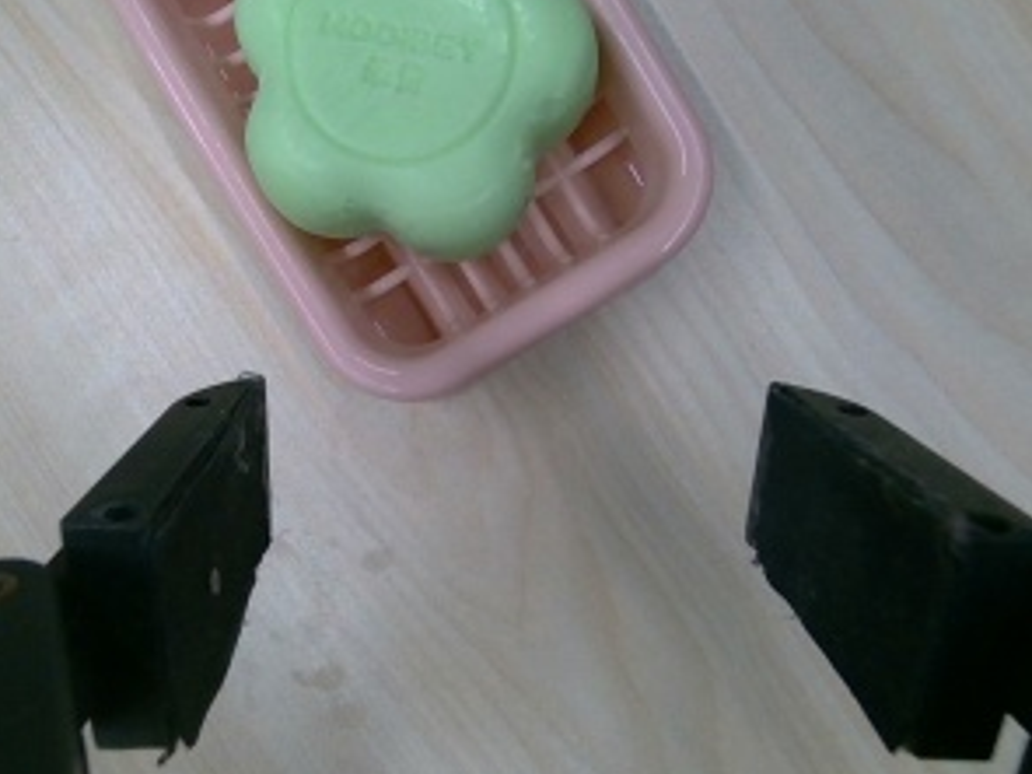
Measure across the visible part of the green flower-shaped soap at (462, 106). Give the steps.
True size ≈ 5.8 cm
Endpoints: (253, 106), (589, 106)
Size in pixels = 589 − 253 = 336 px
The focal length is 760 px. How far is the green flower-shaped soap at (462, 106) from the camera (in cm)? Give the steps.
Distance from the camera = focal length × true size ÷ size in pixels = 760 × 5.8 ÷ 336 = 13.1 cm
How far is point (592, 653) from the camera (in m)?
0.178
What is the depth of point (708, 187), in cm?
14.3
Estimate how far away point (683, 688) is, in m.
0.177
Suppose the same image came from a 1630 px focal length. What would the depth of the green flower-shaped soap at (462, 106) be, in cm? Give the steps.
Distance from the camera = focal length × true size ÷ size in pixels = 1630 × 5.8 ÷ 336 = 28.1 cm
